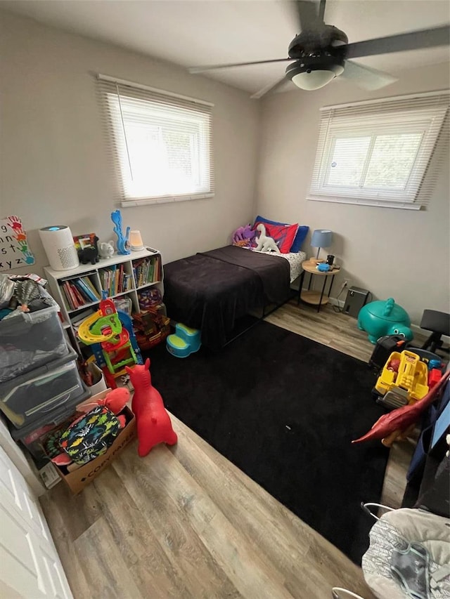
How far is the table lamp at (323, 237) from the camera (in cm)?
285.7
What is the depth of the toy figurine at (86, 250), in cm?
196.1
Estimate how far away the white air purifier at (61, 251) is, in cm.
179.2
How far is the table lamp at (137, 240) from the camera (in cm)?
227.9
